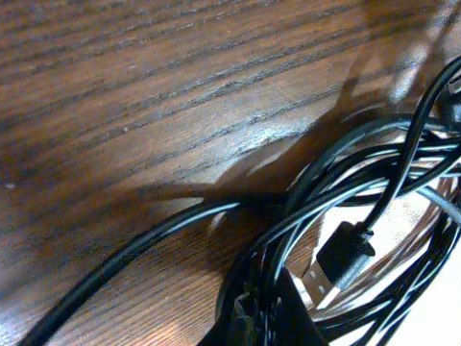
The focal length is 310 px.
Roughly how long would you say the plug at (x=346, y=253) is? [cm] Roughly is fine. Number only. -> 3
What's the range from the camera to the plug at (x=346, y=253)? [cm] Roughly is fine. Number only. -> 9
